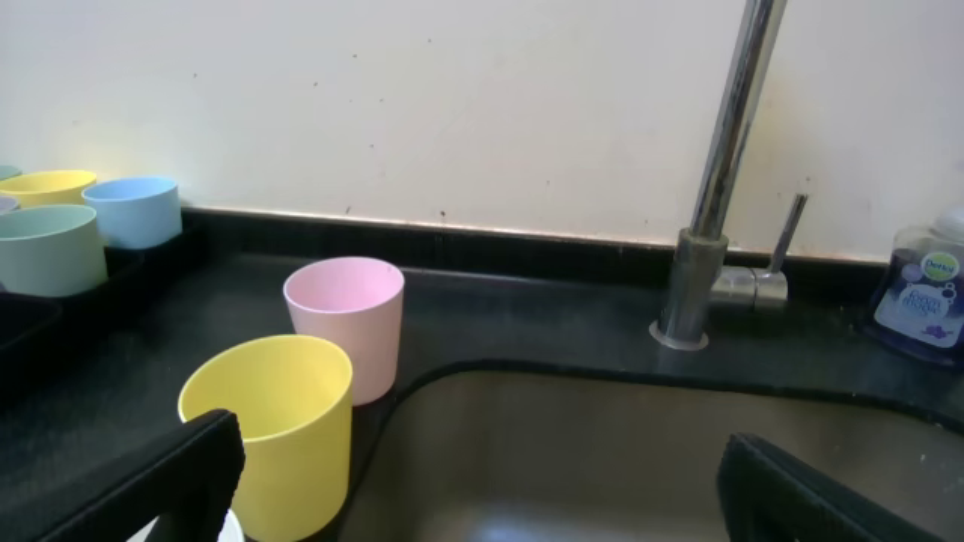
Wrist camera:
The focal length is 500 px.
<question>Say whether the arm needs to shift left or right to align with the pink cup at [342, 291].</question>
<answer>left</answer>
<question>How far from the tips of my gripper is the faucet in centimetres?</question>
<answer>33.8 cm</answer>
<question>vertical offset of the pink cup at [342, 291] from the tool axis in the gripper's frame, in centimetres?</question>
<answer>9.7 cm down</answer>
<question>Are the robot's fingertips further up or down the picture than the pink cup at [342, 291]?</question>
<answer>down</answer>
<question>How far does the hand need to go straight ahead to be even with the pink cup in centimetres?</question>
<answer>22.8 cm</answer>
